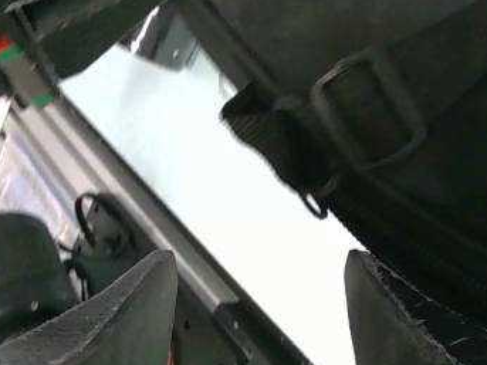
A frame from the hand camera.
Give the lateral move that would center the gripper on the bag at <467, 63>.
1. right 5 centimetres 2. left 5 centimetres
1.
Does the TCP fall short of the bag at <467, 63> after 6 centimetres along its heading?
1. No 2. Yes
1.
